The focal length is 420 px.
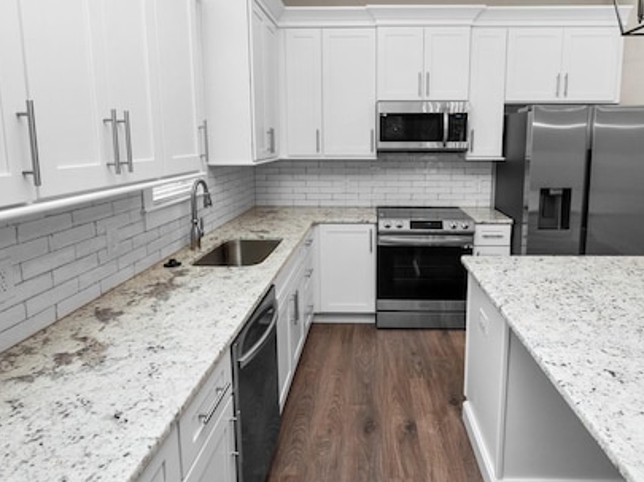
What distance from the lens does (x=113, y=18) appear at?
53.3 inches

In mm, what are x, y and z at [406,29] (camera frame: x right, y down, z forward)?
(691, -1714, 3175)

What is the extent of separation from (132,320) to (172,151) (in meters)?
0.70

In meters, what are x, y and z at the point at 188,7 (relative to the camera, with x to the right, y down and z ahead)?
(-0.60, -1.08, 1.90)

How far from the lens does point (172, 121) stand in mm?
1810

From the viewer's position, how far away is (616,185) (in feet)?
9.27

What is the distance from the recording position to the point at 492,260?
6.73 feet

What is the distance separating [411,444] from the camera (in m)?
2.21

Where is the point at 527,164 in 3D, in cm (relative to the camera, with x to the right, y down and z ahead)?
(153, -57, 290)

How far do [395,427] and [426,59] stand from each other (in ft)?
8.76

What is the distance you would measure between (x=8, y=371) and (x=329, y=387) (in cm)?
180

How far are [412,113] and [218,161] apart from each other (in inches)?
61.7

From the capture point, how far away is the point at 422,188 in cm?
378

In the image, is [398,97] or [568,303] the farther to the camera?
[398,97]

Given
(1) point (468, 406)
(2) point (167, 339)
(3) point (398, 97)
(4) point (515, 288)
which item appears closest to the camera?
(2) point (167, 339)

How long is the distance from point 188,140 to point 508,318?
1.56 meters

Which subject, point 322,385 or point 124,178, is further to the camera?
point 322,385

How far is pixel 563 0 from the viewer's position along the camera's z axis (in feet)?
10.6

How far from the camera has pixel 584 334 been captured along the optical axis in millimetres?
1249

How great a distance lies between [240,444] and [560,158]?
2716 millimetres

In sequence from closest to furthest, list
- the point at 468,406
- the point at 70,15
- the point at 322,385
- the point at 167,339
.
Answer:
the point at 70,15
the point at 167,339
the point at 468,406
the point at 322,385

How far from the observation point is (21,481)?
87 cm

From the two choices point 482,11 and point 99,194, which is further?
point 482,11
